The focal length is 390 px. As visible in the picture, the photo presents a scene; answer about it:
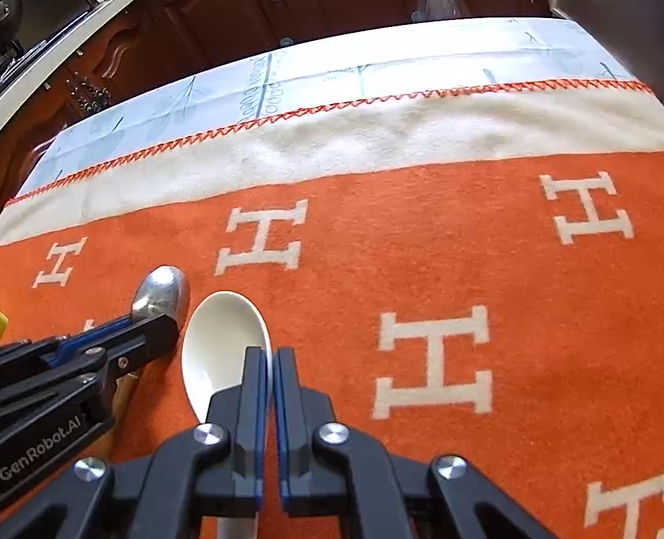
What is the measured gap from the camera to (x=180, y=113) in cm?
31.4

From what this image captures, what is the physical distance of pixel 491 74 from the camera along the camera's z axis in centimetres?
23.7

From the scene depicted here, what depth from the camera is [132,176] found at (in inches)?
10.56

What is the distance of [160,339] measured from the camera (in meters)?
0.16

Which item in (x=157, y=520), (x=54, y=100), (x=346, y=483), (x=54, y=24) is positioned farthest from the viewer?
(x=54, y=24)

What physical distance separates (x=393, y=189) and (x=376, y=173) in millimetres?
16

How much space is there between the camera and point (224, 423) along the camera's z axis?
0.268 ft

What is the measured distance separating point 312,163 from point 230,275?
0.08 m

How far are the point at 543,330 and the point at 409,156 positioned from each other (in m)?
0.12

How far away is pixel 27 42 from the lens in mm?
645

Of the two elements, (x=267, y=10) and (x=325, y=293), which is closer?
(x=325, y=293)

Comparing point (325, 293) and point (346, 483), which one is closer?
point (346, 483)

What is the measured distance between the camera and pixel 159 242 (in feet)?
0.71

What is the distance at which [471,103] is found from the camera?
22.0 cm

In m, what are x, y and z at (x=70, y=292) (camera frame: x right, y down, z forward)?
(-0.174, 0.017, 0.213)

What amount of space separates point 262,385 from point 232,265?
0.10m

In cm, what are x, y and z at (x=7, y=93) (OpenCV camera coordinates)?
(-48.7, -27.6, 38.1)

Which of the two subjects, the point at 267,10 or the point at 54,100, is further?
the point at 267,10

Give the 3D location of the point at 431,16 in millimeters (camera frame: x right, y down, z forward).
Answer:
(279, -627, 792)

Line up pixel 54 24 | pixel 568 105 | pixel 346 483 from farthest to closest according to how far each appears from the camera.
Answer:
pixel 54 24
pixel 568 105
pixel 346 483

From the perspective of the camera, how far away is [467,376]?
13.6cm

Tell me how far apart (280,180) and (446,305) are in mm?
122

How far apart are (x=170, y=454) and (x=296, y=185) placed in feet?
0.56
